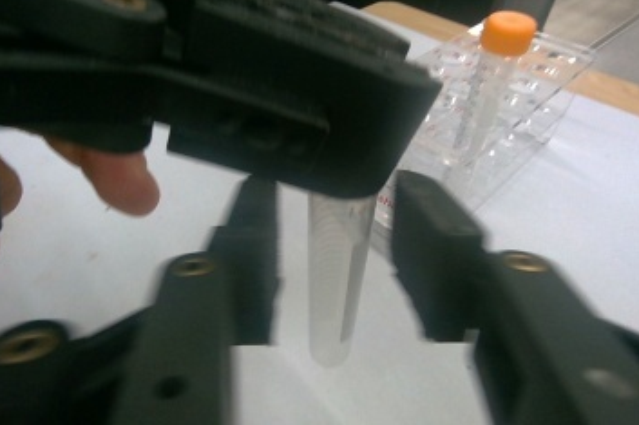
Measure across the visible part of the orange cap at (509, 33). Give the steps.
Actual span ≈ 1.9 cm
Endpoints: (484, 27), (530, 38)
Span in the image = sqrt((530 - 484)^2 + (38 - 27)^2) = 47 px
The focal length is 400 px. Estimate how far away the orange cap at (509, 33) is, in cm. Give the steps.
Depth = focal length * actual span / span in the image = 400 * 1.9 / 47 = 16.2 cm
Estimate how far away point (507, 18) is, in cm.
16.8
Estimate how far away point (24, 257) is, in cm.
23.4
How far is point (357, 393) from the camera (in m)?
0.18
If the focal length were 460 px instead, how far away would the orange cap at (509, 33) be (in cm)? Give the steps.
Depth = focal length * actual span / span in the image = 460 * 1.9 / 47 = 18.6 cm
